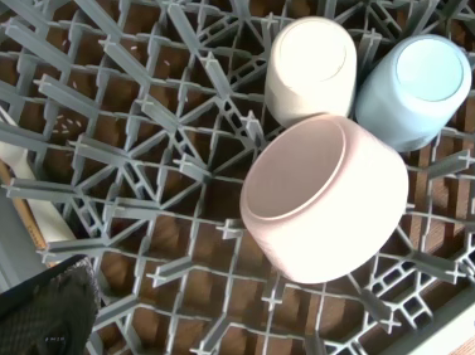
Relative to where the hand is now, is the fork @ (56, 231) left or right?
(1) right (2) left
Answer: 2
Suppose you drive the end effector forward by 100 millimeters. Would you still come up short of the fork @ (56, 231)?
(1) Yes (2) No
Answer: 1
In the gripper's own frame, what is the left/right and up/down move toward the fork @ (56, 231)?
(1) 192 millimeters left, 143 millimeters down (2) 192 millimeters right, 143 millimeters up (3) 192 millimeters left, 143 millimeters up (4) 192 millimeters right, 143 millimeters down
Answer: 1
